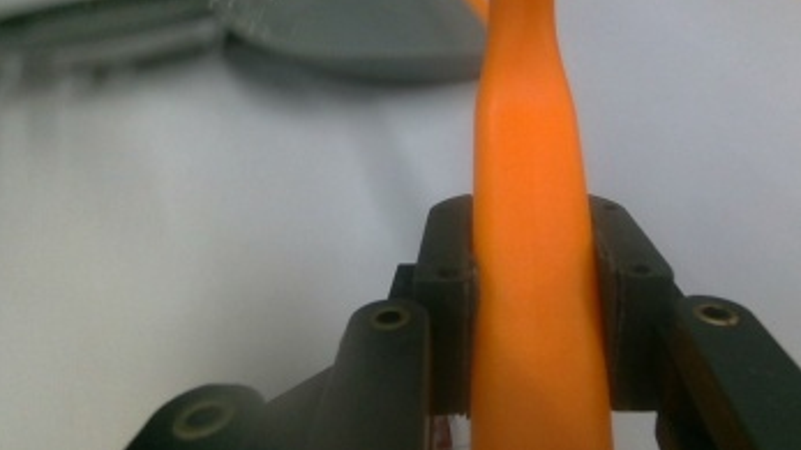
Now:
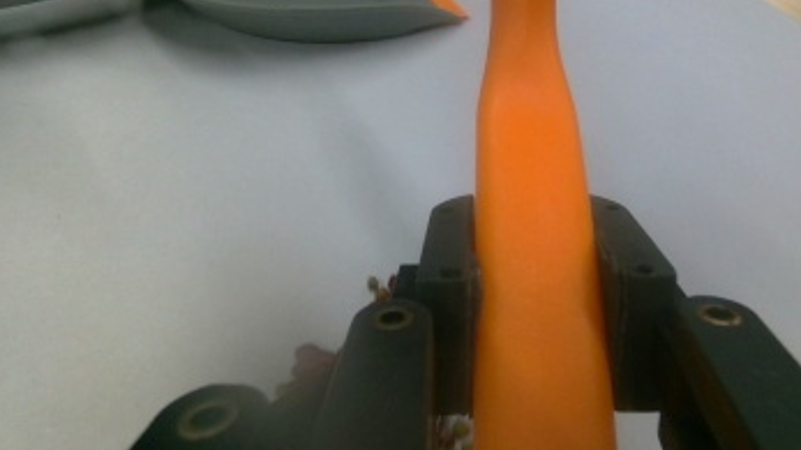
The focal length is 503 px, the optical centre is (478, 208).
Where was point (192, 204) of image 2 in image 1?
[240, 246]
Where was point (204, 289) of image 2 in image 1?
[238, 338]
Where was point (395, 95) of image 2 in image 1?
[451, 144]
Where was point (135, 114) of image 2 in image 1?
[202, 149]
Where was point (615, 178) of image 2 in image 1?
[678, 254]
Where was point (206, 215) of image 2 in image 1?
[251, 259]
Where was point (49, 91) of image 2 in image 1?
[134, 122]
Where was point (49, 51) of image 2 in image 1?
[140, 84]
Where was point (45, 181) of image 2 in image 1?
[116, 211]
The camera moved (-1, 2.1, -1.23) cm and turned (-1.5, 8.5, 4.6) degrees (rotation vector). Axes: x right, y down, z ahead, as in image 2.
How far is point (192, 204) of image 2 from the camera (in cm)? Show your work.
Same point in image 1: (240, 246)
Lens distortion: small
With the camera's turn undone = (240, 246) rotated by (1.5, -8.5, -4.6) degrees = (146, 259)
Shift in y = 259 - 204 = 55 px
Pixels from centre = 259 - 208 = 51 px
Depth = (focal length · move down - pixels from centre · move ahead) / shift = (503 · 2.1 - 51 · (-1.23)) / 55 = (1056.3 - (-62.73)) / 55 = 1119.03 / 55 = 20.3 cm
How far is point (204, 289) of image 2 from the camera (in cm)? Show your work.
Same point in image 1: (238, 338)
Lens distortion: small
With the camera's turn undone = (238, 338) rotated by (1.5, -8.5, -4.6) degrees = (153, 358)
Shift in y = 358 - 289 = 69 px
Pixels from centre = 358 - 208 = 150 px
Depth = (focal length · move down - pixels from centre · move ahead) / shift = (503 · 2.1 - 150 · (-1.23)) / 69 = (1056.3 - (-184.5)) / 69 = 1240.8 / 69 = 18.0 cm
